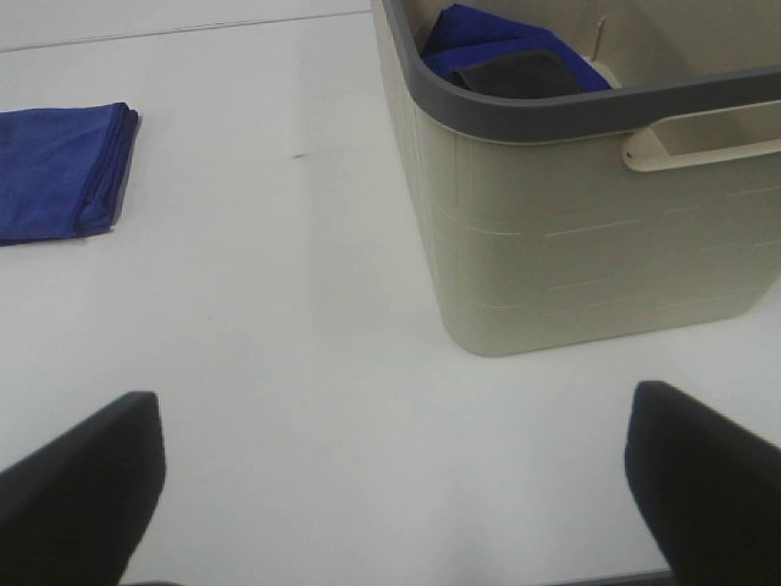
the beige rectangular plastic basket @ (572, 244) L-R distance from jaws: Right 10 centimetres
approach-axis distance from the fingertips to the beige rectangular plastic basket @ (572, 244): 19 centimetres
